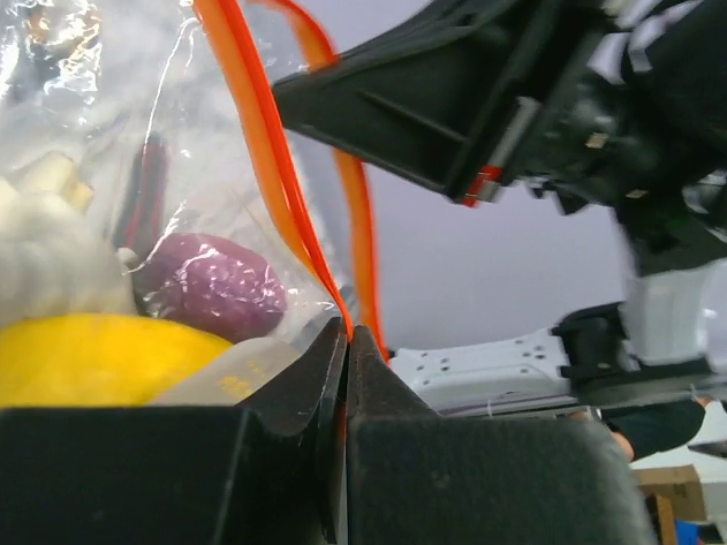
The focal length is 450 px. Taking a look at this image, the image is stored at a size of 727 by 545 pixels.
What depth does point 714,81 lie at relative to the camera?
191 mm

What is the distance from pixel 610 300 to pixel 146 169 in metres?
0.721

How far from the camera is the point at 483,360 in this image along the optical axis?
51.6 centimetres

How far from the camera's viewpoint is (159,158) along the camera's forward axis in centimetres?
48.2

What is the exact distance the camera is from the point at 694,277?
30.3 centimetres

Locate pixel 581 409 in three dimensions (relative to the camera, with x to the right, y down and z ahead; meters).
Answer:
(0.232, 0.146, 0.474)

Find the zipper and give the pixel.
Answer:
(271, 158)

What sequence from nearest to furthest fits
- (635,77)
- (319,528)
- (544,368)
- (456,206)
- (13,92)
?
(319,528) < (635,77) < (13,92) < (544,368) < (456,206)

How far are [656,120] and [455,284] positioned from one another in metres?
0.610

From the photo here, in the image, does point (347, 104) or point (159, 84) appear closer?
point (347, 104)

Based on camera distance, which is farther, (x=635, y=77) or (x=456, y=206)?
(x=456, y=206)

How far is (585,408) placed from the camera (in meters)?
0.468

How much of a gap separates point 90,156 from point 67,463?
45.1cm

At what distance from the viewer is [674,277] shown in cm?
30.0

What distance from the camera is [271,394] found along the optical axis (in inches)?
3.32

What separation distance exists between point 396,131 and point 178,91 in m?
0.448

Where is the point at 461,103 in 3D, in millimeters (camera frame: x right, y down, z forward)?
(40, -69, 184)

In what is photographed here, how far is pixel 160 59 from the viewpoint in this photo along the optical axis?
0.520m
